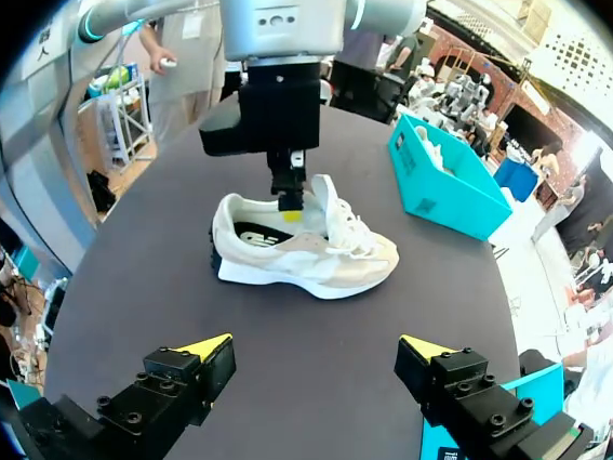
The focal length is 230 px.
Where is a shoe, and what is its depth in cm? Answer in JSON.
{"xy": [327, 252], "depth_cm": 28.2}
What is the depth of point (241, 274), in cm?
30.7
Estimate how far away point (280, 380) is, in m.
0.26
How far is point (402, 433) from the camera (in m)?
0.24
